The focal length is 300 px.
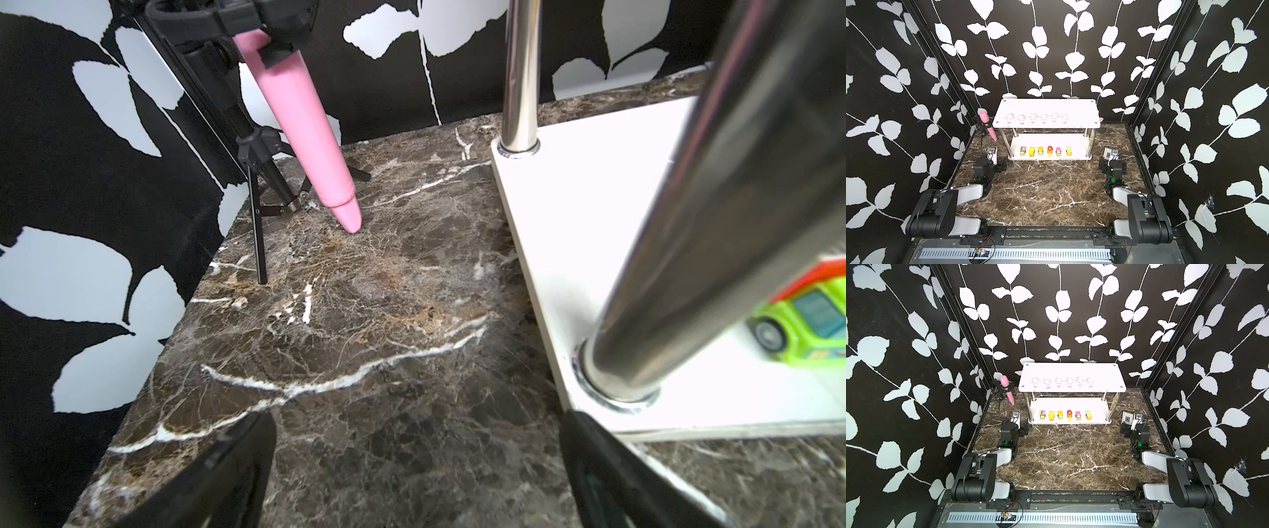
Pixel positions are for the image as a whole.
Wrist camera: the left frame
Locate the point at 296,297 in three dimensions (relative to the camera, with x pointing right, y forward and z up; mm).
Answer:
(-106, 266, -35)

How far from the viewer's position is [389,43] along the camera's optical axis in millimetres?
369

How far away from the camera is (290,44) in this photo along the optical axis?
0.173 m

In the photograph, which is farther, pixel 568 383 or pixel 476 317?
pixel 476 317

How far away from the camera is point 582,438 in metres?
0.086

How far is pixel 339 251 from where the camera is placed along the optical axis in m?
0.291

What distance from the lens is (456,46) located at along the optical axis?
14.59 inches

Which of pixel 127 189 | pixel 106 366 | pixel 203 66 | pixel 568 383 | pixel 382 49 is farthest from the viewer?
pixel 382 49

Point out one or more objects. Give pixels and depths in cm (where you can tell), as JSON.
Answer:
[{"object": "green car", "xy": [805, 330]}, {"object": "worktop", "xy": [366, 320], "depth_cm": 23.5}]

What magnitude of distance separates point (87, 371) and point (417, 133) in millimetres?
402

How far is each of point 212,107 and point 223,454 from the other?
18.43 inches

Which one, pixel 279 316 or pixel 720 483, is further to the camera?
pixel 279 316

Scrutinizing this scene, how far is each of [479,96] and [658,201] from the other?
1.295 feet

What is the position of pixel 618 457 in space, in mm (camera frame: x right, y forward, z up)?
(49, 72, -46)

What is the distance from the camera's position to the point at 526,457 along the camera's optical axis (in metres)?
0.159

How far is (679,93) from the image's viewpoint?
331 millimetres

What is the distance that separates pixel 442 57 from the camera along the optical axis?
37.8 cm

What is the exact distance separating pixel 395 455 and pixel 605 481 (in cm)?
12.7
